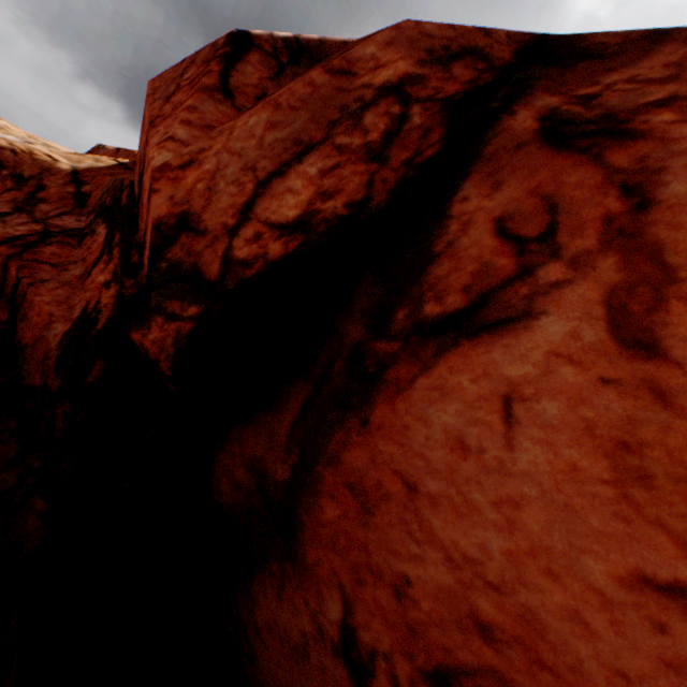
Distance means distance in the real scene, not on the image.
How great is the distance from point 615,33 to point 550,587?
560 centimetres

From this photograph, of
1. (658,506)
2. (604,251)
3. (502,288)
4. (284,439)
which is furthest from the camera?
(284,439)

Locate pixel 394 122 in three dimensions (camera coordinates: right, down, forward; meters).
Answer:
(0.58, -2.49, 3.88)

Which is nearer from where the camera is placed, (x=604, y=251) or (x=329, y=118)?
(x=604, y=251)

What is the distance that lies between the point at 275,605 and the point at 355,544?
1.82 metres

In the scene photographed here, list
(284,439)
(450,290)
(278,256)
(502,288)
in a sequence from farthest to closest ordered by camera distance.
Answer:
(284,439) → (278,256) → (450,290) → (502,288)

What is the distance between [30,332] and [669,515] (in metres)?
8.63

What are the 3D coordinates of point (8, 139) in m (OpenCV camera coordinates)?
(-7.82, -4.77, 8.01)

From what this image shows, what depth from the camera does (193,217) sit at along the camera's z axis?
4.73 m

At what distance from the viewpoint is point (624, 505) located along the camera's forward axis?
2629mm

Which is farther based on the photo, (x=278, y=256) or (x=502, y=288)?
(x=278, y=256)

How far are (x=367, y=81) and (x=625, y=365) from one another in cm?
414

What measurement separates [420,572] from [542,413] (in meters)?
1.96

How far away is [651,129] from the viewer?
10.3ft

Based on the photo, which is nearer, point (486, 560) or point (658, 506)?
point (658, 506)

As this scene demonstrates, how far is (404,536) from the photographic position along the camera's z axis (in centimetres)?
359

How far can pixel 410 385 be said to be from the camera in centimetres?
394

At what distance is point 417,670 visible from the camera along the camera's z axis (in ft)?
10.6

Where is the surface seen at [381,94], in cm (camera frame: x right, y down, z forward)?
(44, -289, 399)

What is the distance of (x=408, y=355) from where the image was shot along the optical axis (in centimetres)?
405

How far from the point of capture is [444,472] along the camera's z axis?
11.4 feet

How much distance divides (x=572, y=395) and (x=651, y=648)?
1.78 meters

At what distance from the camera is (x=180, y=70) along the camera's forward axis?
5.63 meters
